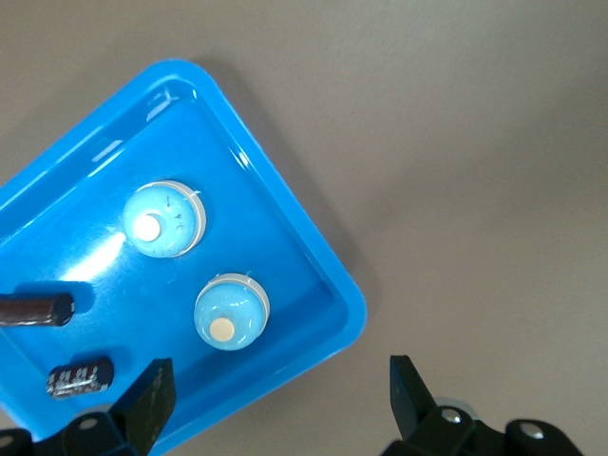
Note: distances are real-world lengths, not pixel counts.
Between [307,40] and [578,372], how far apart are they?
1.235 feet

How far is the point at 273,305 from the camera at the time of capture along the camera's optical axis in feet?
1.083

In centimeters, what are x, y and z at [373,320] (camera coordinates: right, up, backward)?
(6.1, -8.2, -33.1)

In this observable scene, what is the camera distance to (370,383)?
34.5 centimetres

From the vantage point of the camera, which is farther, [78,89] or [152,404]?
[78,89]

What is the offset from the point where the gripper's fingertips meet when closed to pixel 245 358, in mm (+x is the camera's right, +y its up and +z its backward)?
(-45, -60, -176)

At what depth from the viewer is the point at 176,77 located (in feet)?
0.863

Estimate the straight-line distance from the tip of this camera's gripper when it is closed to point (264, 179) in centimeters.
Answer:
15.0

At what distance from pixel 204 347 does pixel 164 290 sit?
0.214ft

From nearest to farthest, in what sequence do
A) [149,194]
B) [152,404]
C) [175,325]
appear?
[152,404]
[149,194]
[175,325]

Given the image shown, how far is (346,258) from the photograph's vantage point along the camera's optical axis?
320mm

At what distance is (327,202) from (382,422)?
22.1 cm

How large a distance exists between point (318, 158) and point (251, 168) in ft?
0.193

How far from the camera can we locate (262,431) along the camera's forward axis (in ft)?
1.187

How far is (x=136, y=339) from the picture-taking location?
1.125ft

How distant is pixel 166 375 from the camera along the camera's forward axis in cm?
14.2

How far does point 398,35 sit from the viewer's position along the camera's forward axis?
28.1cm

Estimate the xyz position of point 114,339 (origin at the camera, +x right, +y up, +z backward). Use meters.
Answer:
(-0.181, -0.104, -0.344)

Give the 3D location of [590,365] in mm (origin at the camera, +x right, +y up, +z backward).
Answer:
(259, -124, -332)

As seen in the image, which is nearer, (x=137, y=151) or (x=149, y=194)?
(x=149, y=194)

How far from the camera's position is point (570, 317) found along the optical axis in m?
0.323

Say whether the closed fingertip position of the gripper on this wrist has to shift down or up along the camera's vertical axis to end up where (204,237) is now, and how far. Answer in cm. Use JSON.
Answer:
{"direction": "up", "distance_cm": 5.2}

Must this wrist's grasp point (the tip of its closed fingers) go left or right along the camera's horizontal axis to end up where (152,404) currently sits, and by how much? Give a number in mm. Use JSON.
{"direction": "left", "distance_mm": 43}

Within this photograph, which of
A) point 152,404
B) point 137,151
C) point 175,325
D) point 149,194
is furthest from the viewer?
point 175,325

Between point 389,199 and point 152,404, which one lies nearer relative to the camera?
point 152,404

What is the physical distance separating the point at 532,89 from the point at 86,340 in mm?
444

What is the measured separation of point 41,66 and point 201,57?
0.437ft
